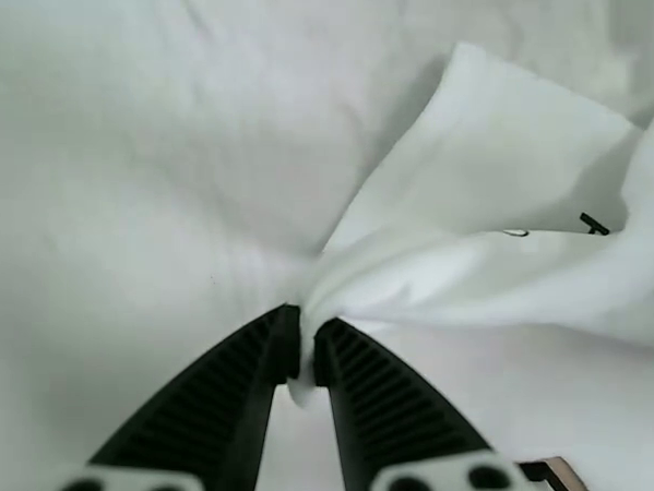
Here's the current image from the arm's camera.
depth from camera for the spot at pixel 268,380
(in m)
0.113 m.

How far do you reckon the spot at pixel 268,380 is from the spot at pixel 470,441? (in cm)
4.8 cm.

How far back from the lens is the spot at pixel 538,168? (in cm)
19.6 cm.

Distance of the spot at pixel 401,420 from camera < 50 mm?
No.

